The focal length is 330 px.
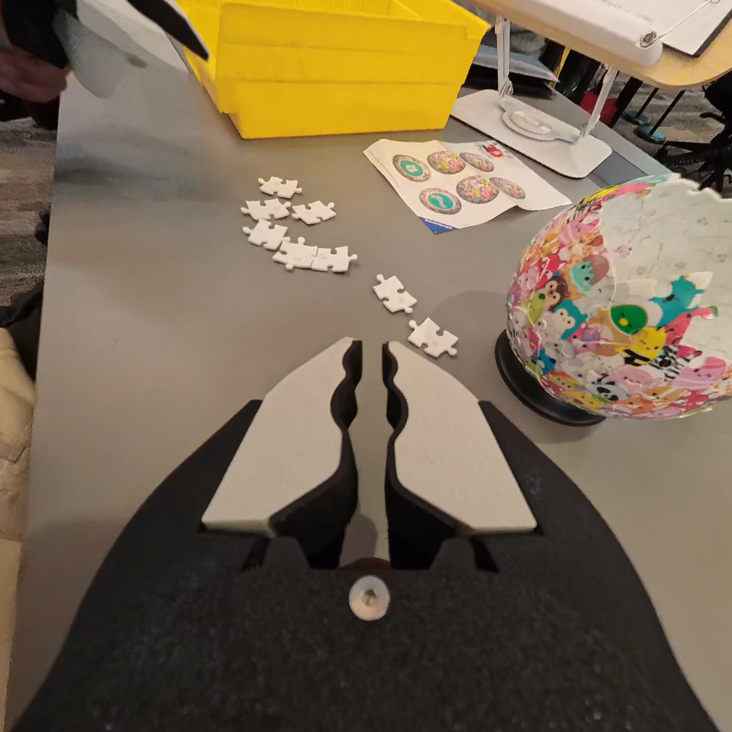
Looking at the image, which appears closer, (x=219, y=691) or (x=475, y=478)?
(x=219, y=691)

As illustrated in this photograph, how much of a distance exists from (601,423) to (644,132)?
357.6cm

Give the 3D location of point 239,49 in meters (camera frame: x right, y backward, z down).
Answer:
(-0.107, -0.286, -0.269)

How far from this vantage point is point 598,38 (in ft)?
1.043

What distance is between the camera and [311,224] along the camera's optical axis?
0.956 feet

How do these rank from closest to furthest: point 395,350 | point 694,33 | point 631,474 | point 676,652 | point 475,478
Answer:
point 475,478, point 395,350, point 676,652, point 631,474, point 694,33

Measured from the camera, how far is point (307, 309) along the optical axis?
9.34 inches

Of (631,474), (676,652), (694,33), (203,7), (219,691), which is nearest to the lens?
(219,691)

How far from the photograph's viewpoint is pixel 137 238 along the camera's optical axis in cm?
25.0

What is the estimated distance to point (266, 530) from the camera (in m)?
0.062

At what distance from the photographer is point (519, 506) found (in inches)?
2.57

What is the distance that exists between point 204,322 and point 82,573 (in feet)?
0.463

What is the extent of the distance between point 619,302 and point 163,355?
0.238 m

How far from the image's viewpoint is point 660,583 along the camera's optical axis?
0.168 meters

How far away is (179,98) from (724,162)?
3.046m

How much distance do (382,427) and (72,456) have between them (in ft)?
0.516

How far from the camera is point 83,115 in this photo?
1.079 feet

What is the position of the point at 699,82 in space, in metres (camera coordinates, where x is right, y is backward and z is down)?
(0.311, -0.301, -0.262)

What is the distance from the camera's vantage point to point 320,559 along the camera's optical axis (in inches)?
6.05

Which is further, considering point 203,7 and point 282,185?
point 203,7

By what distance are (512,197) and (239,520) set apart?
16.53 inches

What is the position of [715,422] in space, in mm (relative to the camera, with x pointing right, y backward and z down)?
(259, -235, 42)
